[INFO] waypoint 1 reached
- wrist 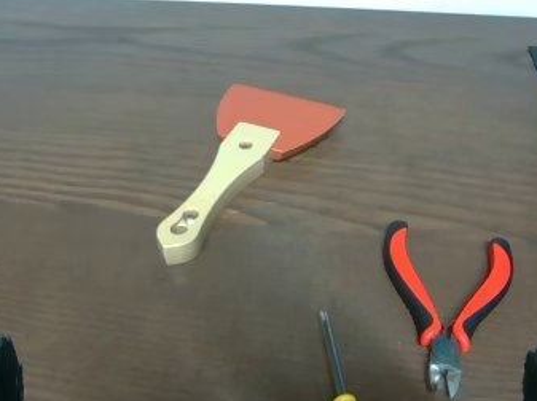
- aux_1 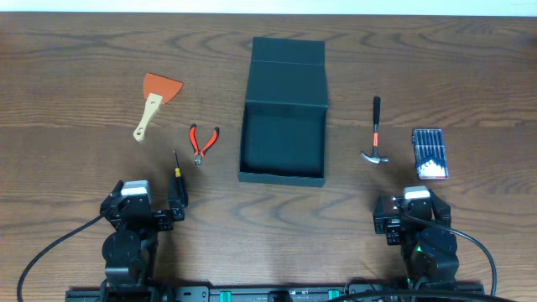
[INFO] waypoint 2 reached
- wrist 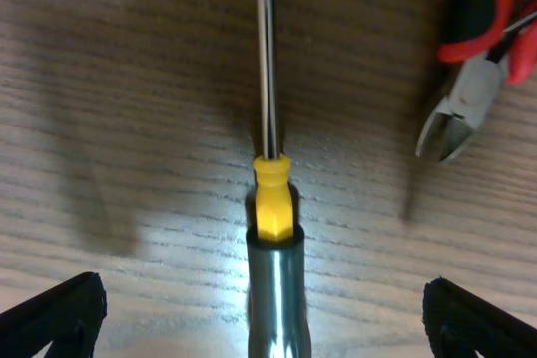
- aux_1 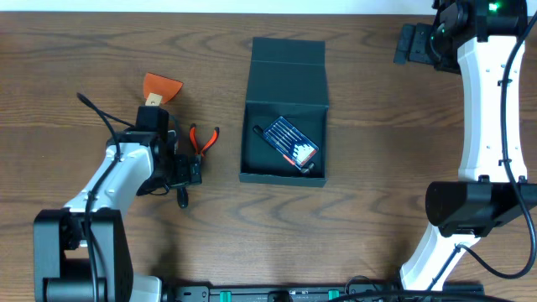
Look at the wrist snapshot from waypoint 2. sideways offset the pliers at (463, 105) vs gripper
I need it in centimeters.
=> right by 5.4 cm
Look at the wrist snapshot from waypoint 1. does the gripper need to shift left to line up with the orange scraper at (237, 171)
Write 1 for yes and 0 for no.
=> 1
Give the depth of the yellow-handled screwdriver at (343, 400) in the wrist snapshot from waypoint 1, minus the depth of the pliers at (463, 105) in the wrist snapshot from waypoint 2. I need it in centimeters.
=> 14.5 cm
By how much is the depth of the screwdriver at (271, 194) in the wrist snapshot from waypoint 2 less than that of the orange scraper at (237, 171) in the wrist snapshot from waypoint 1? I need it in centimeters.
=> 25.4 cm
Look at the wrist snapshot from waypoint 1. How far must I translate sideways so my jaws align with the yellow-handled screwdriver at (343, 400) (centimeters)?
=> right by 3.2 cm
